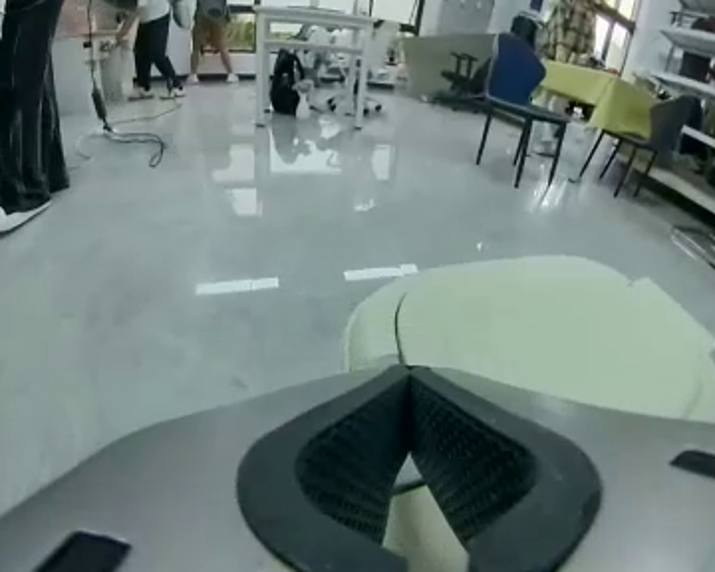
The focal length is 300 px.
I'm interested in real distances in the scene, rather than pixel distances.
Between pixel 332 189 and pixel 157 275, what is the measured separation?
73.2cm

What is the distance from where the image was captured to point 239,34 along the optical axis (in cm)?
326.1

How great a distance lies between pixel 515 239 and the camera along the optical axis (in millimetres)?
1045

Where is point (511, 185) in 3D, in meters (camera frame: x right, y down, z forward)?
(0.851, -0.541, 1.459)

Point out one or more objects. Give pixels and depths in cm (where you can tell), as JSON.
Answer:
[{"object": "person", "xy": [28, 18]}, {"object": "glossy grey floor", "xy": [155, 294], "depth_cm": 70.8}, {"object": "cream trash bin lid", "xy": [555, 332]}, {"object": "blue chair", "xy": [515, 110], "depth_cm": 125.5}]

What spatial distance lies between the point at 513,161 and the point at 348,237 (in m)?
1.585

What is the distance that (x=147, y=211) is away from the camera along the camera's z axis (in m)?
0.973

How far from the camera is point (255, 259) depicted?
844 millimetres

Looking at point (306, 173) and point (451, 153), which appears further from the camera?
point (451, 153)

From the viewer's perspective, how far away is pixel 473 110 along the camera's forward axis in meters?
3.474

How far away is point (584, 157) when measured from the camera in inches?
65.89

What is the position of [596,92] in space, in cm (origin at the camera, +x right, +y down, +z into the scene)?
(146.0, -115.0, 124.0)

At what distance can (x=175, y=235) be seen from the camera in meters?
0.888

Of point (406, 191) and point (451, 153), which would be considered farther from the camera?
point (451, 153)

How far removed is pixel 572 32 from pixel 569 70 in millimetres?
509

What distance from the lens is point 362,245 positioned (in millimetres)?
934

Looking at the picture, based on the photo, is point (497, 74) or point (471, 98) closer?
point (497, 74)

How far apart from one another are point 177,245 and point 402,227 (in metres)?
0.730
